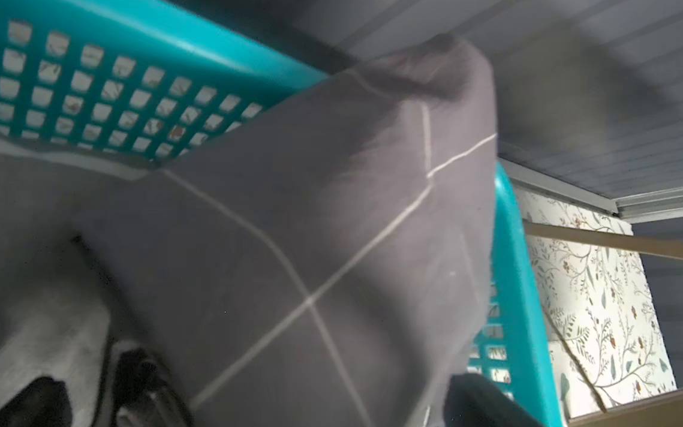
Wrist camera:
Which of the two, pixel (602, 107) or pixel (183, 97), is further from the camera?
pixel (602, 107)
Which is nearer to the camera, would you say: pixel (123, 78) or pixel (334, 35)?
pixel (123, 78)
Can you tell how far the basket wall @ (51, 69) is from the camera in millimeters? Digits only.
111
